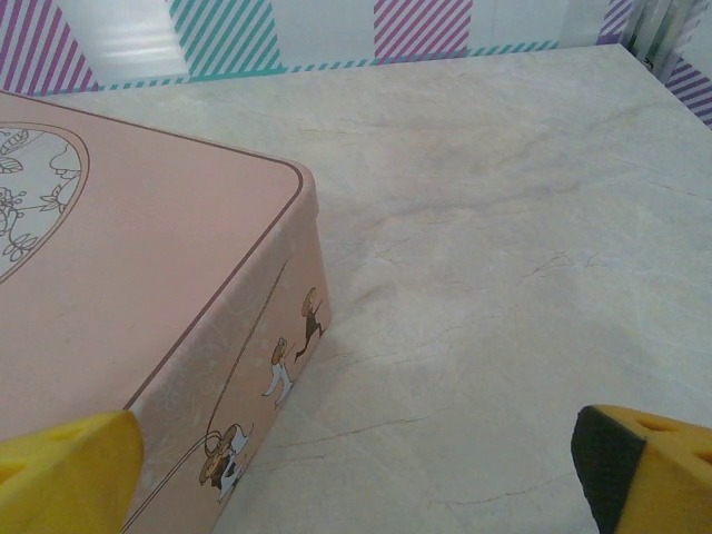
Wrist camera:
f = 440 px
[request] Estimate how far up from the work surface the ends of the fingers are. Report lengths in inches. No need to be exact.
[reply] 3
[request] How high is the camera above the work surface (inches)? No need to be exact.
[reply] 7
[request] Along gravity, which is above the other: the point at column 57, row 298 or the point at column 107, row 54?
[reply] point at column 57, row 298
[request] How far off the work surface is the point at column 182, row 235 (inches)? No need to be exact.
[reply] 3
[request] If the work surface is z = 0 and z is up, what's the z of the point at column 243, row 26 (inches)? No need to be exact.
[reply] 1
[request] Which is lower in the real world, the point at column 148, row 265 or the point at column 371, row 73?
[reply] point at column 371, row 73
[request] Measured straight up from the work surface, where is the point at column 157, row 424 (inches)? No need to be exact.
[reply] 3
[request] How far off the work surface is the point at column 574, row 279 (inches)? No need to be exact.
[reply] 0
